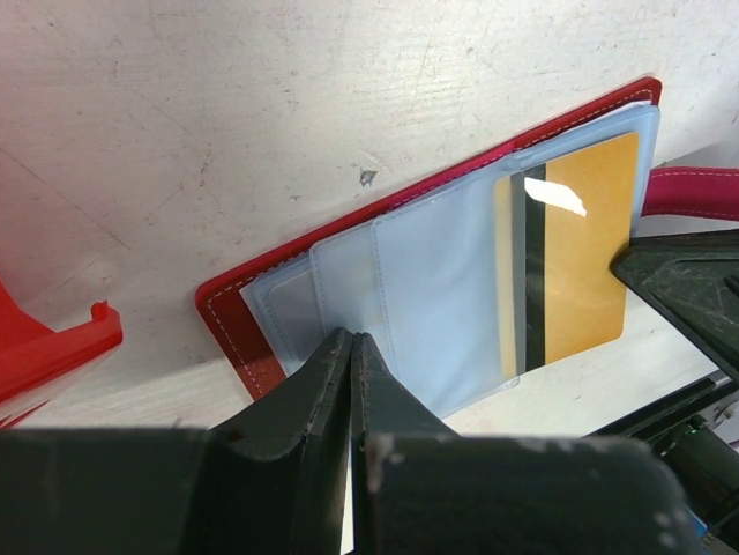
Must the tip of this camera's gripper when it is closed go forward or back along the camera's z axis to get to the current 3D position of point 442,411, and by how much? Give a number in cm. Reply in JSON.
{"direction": "forward", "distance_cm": 4.4}

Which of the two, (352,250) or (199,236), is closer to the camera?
(199,236)

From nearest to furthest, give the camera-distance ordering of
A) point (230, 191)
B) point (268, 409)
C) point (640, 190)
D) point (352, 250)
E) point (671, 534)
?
point (671, 534) → point (268, 409) → point (230, 191) → point (352, 250) → point (640, 190)

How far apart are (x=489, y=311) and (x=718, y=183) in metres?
0.097

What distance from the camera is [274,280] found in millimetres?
135

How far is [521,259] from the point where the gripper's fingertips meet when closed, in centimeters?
6.6

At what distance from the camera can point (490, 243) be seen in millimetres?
161

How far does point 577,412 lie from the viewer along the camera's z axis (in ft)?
1.013

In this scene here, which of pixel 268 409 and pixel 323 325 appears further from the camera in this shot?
pixel 323 325

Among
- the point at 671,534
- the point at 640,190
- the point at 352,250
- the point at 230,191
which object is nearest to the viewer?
the point at 671,534

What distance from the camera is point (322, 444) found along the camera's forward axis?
0.079m

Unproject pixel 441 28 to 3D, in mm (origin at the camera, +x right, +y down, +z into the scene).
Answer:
(17, -59, 119)

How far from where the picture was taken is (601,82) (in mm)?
154

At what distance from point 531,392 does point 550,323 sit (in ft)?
0.272

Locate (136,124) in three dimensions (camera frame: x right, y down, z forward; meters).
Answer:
(-0.047, -0.031, 0.100)

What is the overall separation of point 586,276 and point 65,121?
0.168 meters

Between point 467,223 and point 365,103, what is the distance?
52mm

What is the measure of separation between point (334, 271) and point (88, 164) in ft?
0.217

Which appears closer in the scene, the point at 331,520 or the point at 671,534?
the point at 671,534

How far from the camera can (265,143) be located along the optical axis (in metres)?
0.115

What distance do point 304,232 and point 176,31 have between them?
56 mm

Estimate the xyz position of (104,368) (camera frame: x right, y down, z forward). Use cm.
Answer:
(-6.9, 2.4, 12.9)

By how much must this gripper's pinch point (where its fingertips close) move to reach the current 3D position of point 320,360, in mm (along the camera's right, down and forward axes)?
(-6, 0, -34)

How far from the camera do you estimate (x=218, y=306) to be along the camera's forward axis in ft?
0.434

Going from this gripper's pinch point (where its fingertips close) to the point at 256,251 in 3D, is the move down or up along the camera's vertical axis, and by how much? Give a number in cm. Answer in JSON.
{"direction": "up", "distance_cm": 2.6}

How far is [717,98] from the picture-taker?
0.187 metres

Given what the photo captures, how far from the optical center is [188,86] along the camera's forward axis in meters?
0.100
